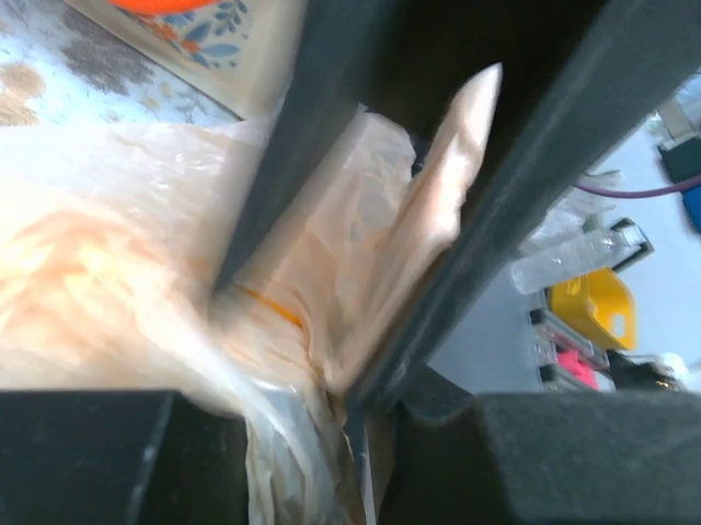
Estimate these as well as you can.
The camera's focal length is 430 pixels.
The distance between the lens and the point at (492, 286) is 71.5 centimetres.
Measured in 3D, the distance from the point at (492, 286) to the point at (665, 35) is 68.8 centimetres.
The depth of the point at (495, 129) minus the depth of the point at (184, 433) comes out to 3.7 centimetres.
The point at (553, 350) sits 75.9 centimetres from the camera.
